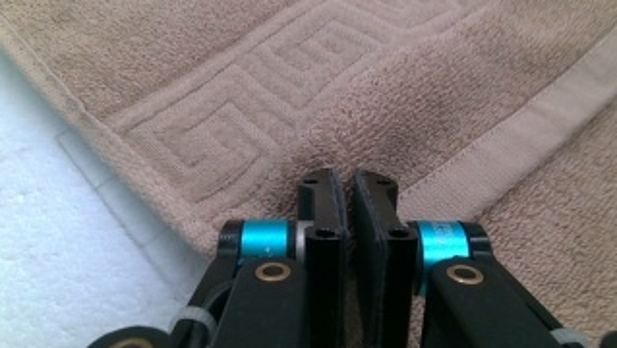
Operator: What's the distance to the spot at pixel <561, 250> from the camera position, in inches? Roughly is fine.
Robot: about 4 inches
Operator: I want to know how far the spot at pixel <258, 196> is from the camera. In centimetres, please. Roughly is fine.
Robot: about 11 centimetres
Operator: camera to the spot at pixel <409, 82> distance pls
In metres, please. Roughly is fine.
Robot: about 0.13 metres
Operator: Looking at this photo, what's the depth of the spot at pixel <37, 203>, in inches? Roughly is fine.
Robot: about 5 inches
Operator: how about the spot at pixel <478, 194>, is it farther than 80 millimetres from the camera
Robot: yep
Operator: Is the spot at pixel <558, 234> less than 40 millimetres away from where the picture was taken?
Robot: nope
